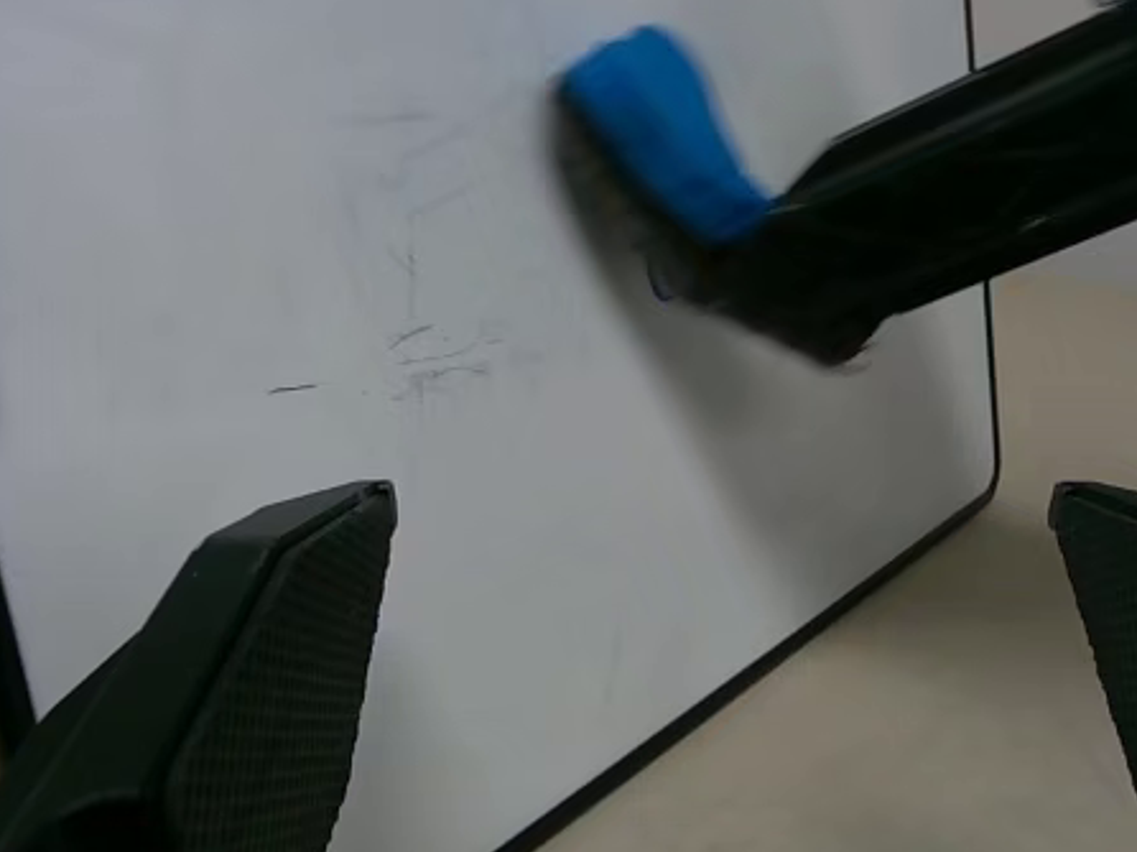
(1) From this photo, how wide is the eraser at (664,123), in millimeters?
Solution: 19mm
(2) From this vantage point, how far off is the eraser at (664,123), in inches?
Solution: 6.3in
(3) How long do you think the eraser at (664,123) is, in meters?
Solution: 0.038m
